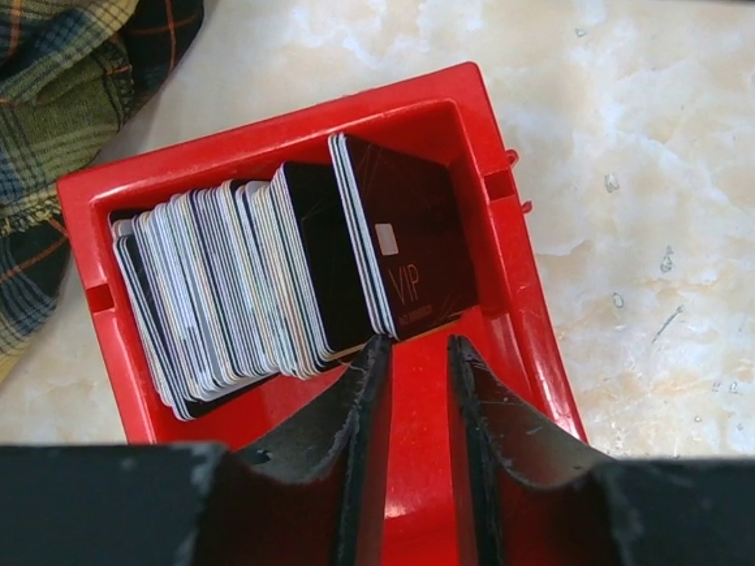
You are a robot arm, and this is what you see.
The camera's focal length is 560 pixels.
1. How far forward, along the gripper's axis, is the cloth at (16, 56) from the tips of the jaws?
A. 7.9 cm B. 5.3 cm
A. 7.9 cm
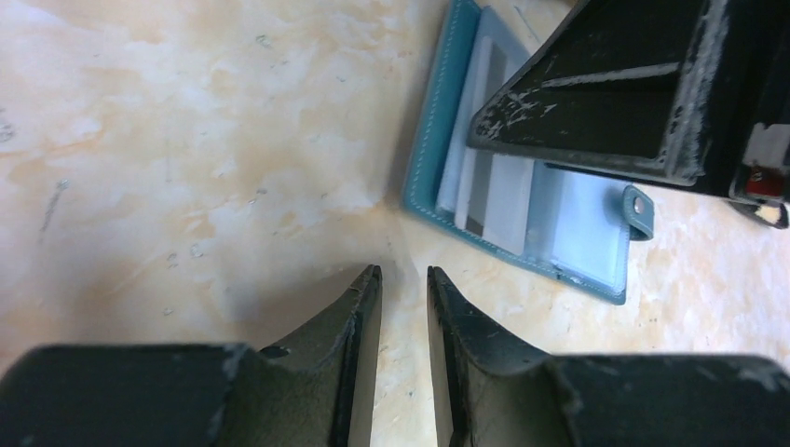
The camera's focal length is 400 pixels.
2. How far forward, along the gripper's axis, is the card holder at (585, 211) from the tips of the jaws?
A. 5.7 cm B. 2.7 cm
A. 5.7 cm
